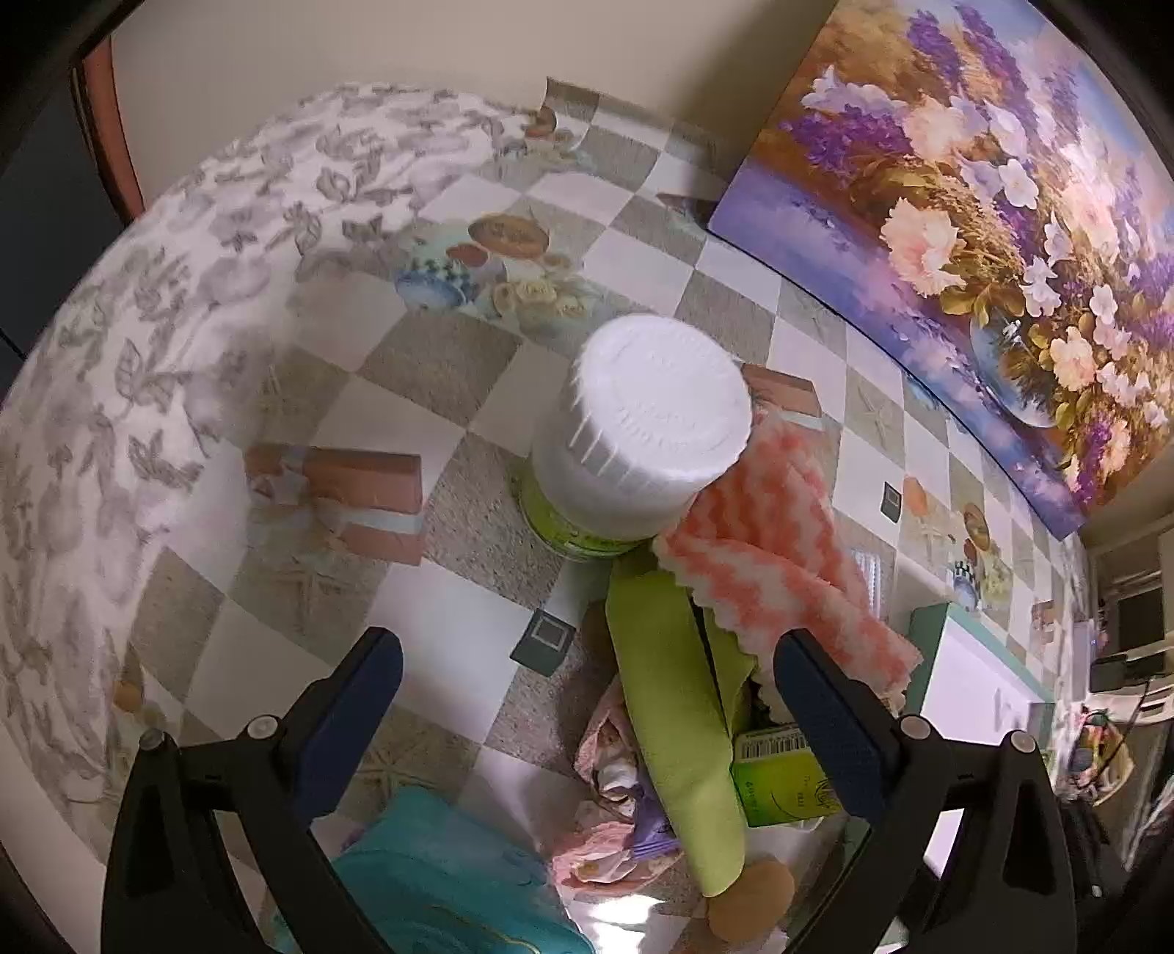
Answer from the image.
the white-capped jar at (646, 433) len (cm): 7.1
Distance (the checkered tablecloth at (456, 206), the white-capped jar at (646, 433)) (cm): 25.7
the white-capped jar at (646, 433) grip opening (cm): 4.5
the checkered tablecloth at (456, 206) distance from viewpoint (cm): 25.0
